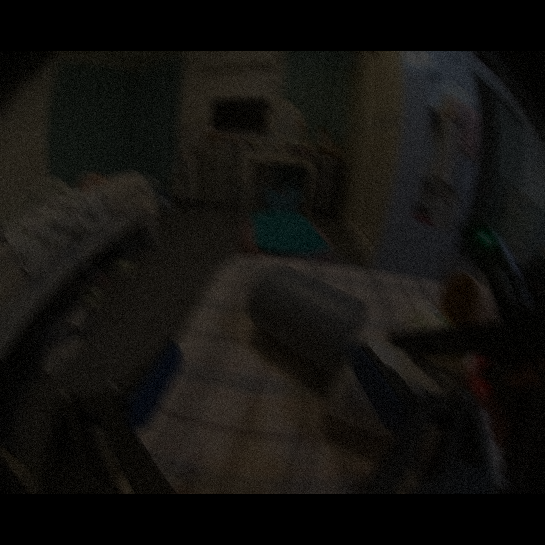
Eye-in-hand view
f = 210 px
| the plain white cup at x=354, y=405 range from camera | 0.11 metres |
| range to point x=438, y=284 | 0.32 metres |
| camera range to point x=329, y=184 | 2.05 metres |
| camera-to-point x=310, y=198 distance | 2.21 metres |
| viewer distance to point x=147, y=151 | 2.40 metres |
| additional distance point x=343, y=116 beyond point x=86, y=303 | 1.00 metres |
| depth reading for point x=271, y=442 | 0.13 metres |
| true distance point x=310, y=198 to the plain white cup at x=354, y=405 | 2.39 metres |
